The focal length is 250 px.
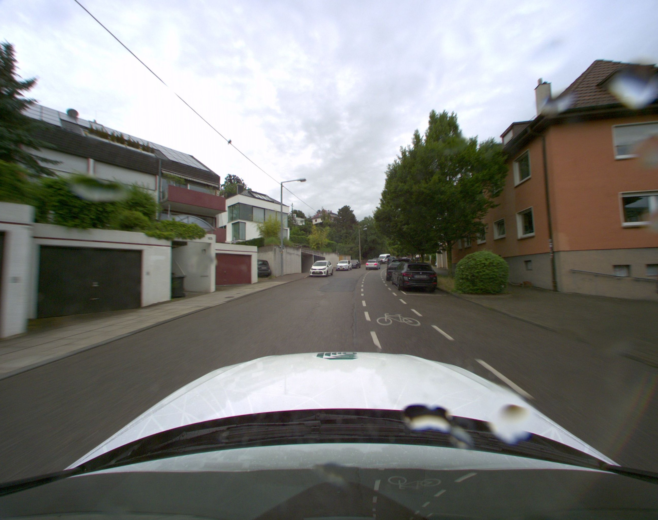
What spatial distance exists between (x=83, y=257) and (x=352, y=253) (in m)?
64.3

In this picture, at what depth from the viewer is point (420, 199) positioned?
12695 mm

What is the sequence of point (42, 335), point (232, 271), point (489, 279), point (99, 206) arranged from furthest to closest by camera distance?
point (232, 271) → point (489, 279) → point (99, 206) → point (42, 335)

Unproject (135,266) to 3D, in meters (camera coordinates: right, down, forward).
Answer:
(-7.35, 0.31, 9.14)

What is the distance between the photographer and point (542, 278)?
11820 mm

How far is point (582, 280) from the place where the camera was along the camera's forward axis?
10.4 metres

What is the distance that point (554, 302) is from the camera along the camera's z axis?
8558mm

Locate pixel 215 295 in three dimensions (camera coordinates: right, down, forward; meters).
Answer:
(-5.36, 1.64, 11.13)

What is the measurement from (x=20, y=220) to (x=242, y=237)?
33.2 m

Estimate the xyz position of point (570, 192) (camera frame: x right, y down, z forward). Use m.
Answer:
(10.30, -2.83, 10.69)

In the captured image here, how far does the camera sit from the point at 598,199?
10488mm

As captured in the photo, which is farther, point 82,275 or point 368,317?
point 82,275

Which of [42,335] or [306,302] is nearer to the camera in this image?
[42,335]

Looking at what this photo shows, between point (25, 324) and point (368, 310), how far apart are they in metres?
8.05

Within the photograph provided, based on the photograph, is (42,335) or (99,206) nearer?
(42,335)

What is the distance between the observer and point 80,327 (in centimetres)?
577

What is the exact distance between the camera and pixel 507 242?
14.7m

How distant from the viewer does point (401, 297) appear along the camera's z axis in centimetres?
1013

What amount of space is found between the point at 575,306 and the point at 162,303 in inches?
554

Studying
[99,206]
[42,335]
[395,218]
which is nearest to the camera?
[42,335]

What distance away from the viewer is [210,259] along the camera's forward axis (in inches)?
500

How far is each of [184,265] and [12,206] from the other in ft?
31.8

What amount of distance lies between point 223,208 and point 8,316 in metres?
16.6
